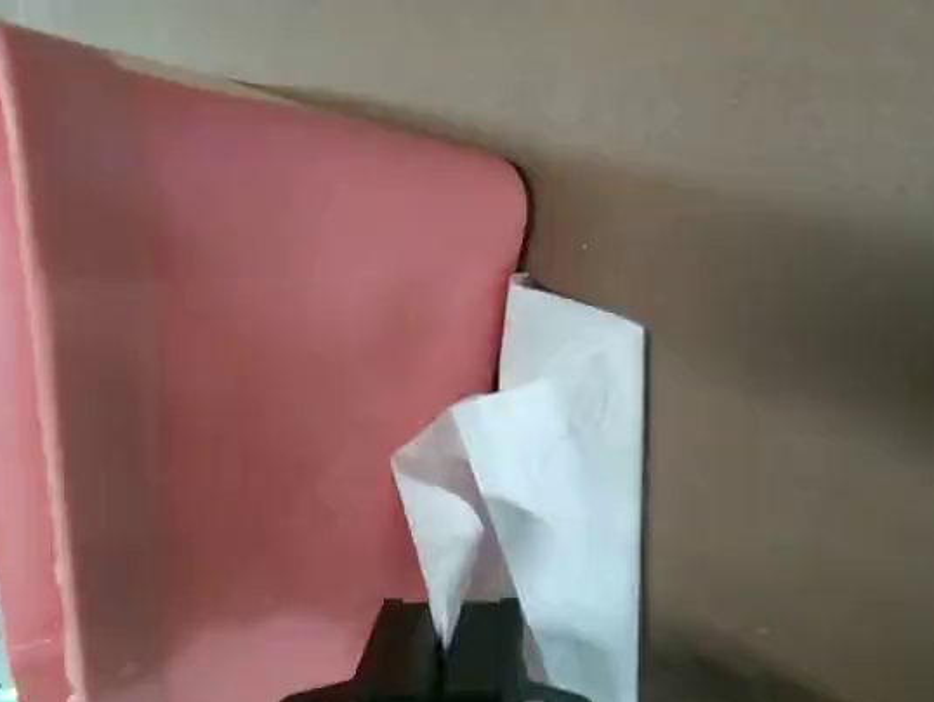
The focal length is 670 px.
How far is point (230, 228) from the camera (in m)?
0.108
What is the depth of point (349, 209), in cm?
12.2
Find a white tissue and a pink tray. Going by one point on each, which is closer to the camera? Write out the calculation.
White tissue: pixel (519, 485), depth ≈ 16.1 cm
Pink tray: pixel (219, 296), depth ≈ 11.1 cm
Depths: 11.1 < 16.1
Closer: pink tray
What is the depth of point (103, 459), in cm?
10.9
